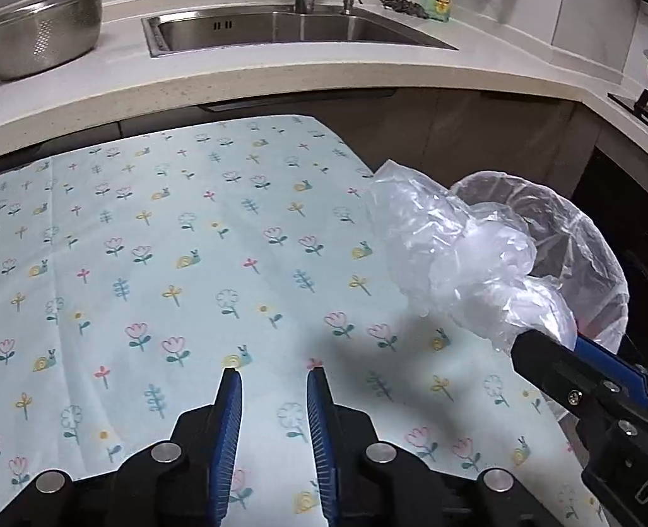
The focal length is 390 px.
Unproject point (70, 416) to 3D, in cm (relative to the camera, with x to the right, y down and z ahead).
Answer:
(-15.2, 9.4, 18.7)

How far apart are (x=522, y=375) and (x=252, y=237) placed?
0.234 metres

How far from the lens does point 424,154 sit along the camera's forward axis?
0.692 metres

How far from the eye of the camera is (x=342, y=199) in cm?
35.9

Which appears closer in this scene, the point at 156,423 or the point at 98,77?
the point at 156,423

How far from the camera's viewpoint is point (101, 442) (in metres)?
0.181

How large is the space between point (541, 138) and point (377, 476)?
986mm

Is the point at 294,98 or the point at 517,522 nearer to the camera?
the point at 517,522

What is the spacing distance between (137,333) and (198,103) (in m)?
0.316

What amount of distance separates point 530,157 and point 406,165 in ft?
1.375

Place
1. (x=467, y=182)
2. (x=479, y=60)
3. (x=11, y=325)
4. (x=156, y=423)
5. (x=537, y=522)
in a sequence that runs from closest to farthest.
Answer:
(x=537, y=522) < (x=156, y=423) < (x=11, y=325) < (x=467, y=182) < (x=479, y=60)

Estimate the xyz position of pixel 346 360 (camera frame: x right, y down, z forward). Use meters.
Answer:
(0.015, 0.061, 0.243)

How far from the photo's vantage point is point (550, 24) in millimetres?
757

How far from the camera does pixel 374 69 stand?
508 millimetres

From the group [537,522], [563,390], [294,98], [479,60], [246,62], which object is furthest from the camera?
[479,60]

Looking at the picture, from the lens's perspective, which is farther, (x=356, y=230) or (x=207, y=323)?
(x=356, y=230)

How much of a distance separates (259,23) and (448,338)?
2.882ft

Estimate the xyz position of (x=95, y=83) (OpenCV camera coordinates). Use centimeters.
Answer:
(-28.1, -23.4, 39.2)

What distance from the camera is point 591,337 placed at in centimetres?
35.8

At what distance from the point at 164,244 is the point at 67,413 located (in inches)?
6.18

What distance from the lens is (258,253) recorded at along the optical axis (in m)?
0.300

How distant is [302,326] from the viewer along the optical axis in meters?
0.258

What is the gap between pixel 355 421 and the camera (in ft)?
0.292
